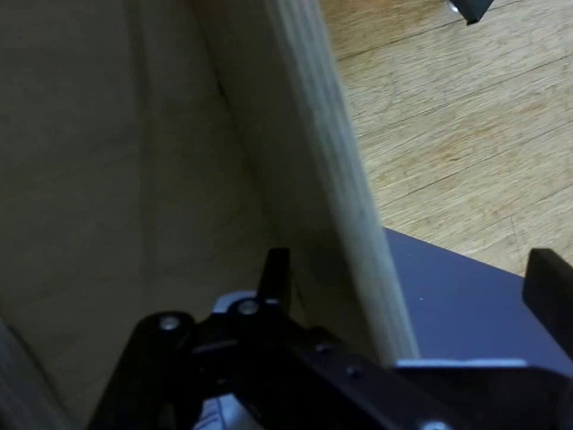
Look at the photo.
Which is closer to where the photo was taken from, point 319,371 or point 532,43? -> point 319,371
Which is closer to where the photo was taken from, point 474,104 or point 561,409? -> point 561,409
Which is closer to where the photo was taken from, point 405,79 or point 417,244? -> point 417,244
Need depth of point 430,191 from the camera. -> 83.8cm
